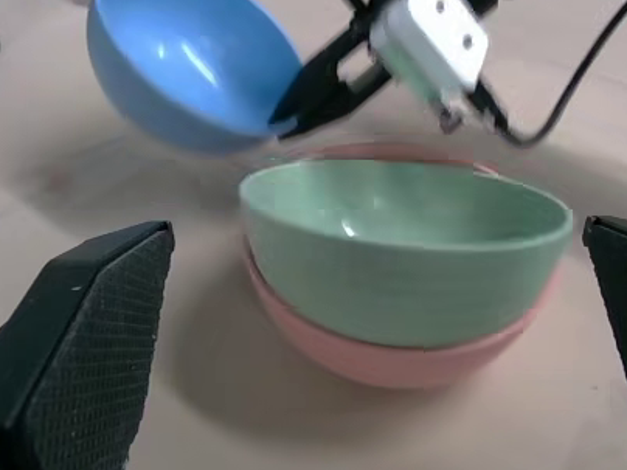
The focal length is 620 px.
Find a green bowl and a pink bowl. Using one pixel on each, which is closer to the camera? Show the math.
Green bowl: pixel (391, 253), depth ~ 19.3 cm
Pink bowl: pixel (360, 362), depth ~ 22.0 cm
Comparison: 19.3 < 22.0
Answer: green bowl
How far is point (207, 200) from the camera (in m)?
0.367
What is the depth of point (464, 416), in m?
0.252
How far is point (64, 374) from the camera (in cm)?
6.3
